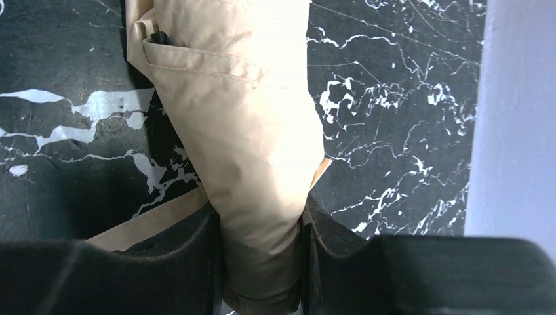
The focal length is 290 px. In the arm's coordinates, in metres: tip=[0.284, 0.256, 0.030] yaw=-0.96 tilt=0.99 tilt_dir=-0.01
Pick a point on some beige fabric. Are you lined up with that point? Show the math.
Beige fabric: pixel (228, 78)
Where the gripper would land, going straight down: (241, 187)
Gap right in the image ≈ -0.038 m
Gap up in the image ≈ 0.052 m
Image right, in the arm's axes = (cos(yaw), sin(yaw)) = (cos(-0.96), sin(-0.96)) = (0.574, -0.819)
Image up, in the arm's axes = (-sin(yaw), cos(yaw)) = (0.819, 0.574)
Move = gap right × image right + gap up × image up = -0.038 × (0.574, -0.819) + 0.052 × (0.819, 0.574) = (0.021, 0.061) m
Target = tip + move = (0.284, 0.256) + (0.021, 0.061) = (0.305, 0.317) m
Distance to move = √(0.021² + 0.061²) = 0.065 m
Lined up (within 0.02 m)? 0.065 ≥ 0.02, so no
